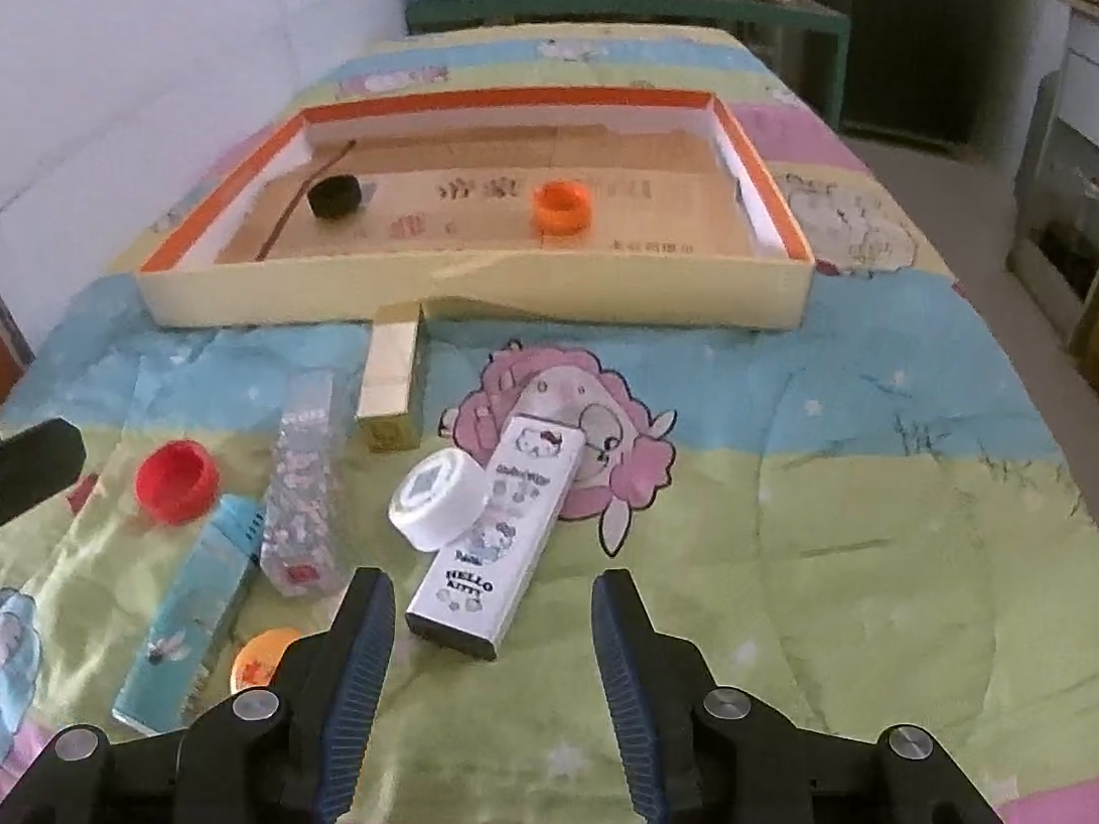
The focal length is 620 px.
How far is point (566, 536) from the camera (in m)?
0.18
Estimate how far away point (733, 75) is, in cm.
51.2
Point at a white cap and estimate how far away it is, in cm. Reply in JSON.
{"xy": [438, 500], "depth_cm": 16.5}
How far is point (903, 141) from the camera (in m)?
1.70
